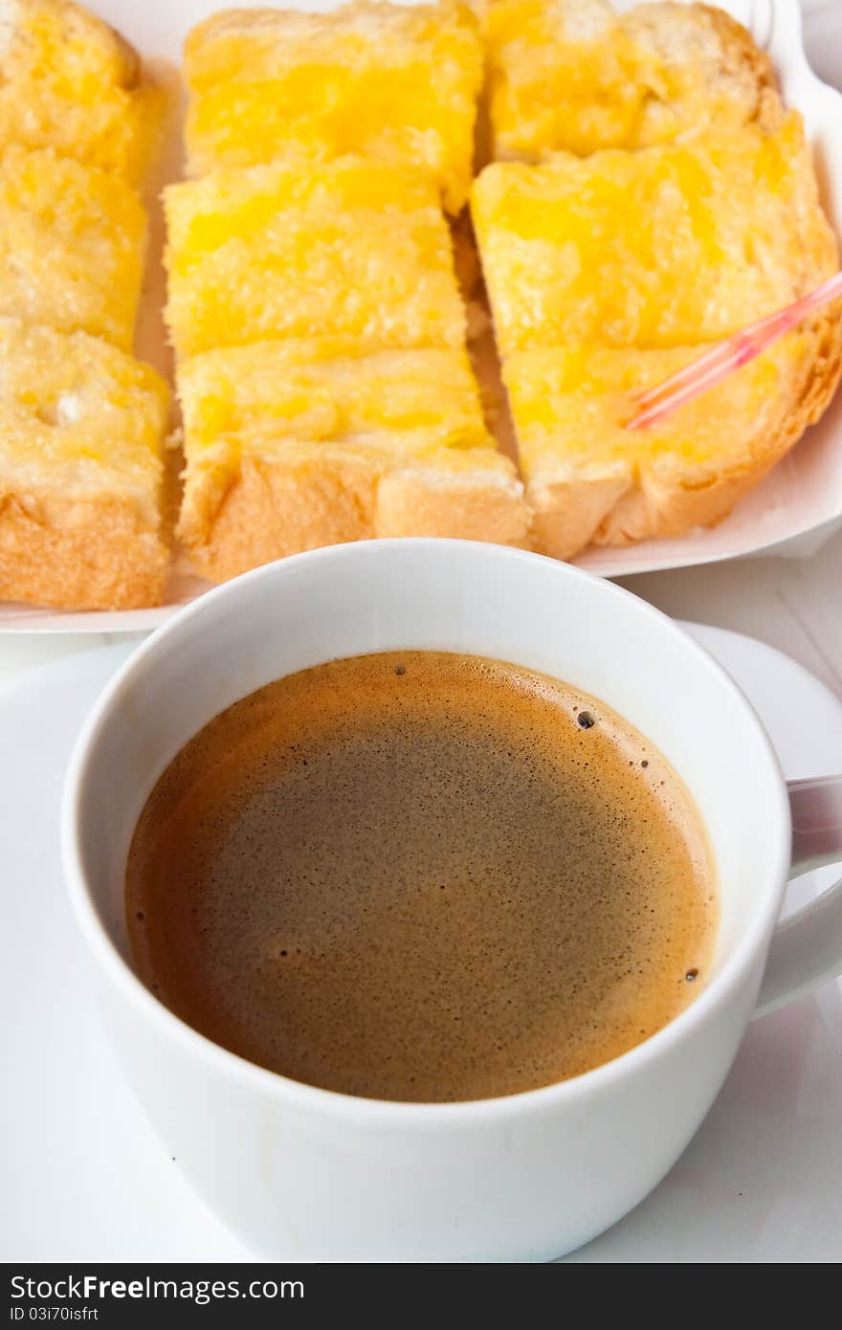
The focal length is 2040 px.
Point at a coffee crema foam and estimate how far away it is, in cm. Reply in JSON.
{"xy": [422, 879], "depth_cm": 26.3}
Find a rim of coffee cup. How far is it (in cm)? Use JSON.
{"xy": [375, 1105], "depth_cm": 22.1}
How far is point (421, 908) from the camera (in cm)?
26.0
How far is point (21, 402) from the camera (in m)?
0.385
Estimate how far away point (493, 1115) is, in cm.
22.0
